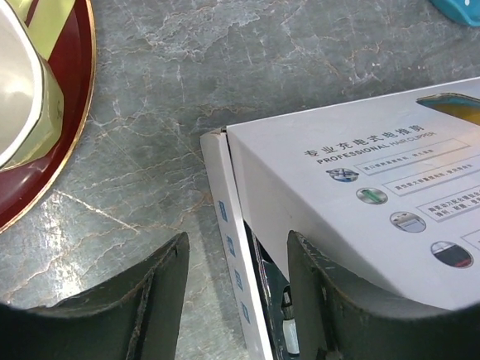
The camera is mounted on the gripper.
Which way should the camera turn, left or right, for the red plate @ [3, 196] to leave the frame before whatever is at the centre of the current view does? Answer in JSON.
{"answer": "right"}
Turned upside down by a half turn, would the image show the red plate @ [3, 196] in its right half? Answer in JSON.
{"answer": "yes"}
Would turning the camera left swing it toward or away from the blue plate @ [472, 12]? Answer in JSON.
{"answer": "away from"}
